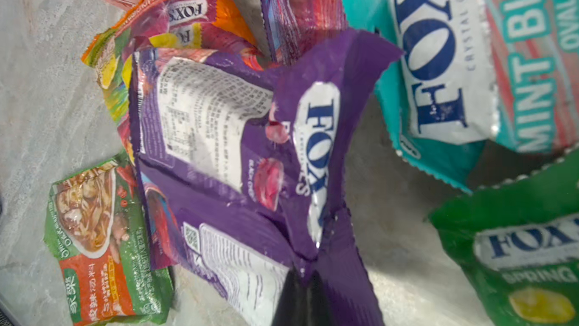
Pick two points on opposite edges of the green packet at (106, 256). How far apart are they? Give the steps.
True size ≈ 12.2 cm
Edge pixels: (78, 173), (128, 321)
Size in the image = √((128 - 78)² + (321 - 173)²) = 156 px
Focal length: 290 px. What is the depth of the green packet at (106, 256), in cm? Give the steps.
Distance = focal length × true size / size in the image = 290 × 12.2 / 156 = 22.7 cm
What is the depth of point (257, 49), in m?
0.17
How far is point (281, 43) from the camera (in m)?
0.15
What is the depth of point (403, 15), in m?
0.11
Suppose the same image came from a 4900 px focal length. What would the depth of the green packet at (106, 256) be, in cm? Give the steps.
Distance = focal length × true size / size in the image = 4900 × 12.2 / 156 = 383.2 cm
